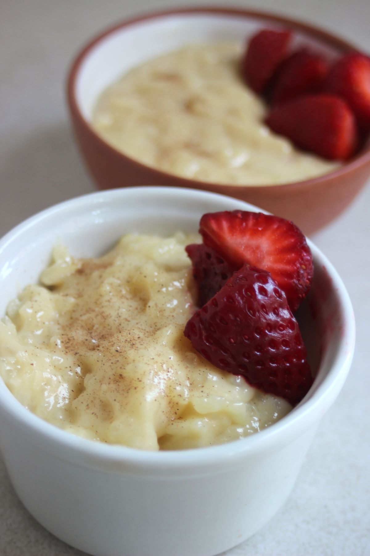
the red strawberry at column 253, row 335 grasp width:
23 millimeters
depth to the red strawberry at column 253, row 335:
236 millimeters
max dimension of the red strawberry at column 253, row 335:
33 millimeters
